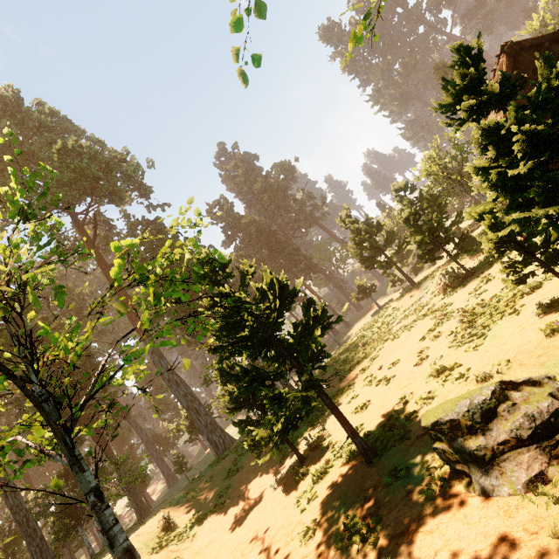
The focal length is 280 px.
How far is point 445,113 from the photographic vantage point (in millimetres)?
6113

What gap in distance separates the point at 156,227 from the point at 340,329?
1362 inches

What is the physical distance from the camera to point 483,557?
12.6ft

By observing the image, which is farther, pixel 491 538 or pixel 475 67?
pixel 475 67

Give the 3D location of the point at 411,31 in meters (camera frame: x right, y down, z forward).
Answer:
(36.34, -68.00, 76.75)

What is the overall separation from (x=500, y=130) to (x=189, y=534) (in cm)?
1983

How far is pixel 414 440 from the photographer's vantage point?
25.9ft

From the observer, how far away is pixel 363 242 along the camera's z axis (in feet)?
100

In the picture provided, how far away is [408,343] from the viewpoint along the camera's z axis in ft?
53.4

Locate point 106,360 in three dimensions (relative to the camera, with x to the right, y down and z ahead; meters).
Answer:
(-4.69, 2.18, 7.56)

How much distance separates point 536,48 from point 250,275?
19154mm

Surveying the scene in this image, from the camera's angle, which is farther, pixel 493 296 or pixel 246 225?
pixel 246 225

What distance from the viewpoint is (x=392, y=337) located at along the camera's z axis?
19.9 metres

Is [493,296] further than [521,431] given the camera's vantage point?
Yes

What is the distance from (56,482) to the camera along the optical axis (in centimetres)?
513

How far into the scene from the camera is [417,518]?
5473mm

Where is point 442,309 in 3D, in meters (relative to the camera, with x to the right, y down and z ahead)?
(9.93, 1.84, 17.03)

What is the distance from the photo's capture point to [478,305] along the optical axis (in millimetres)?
12930

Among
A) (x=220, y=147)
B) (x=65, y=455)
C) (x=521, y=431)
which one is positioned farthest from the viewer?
(x=220, y=147)

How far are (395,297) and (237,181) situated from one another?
39.0 m

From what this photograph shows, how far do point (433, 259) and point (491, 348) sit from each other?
1096cm

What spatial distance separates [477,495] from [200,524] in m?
15.2

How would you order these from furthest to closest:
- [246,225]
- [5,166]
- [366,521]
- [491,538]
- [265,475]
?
[246,225]
[5,166]
[265,475]
[366,521]
[491,538]
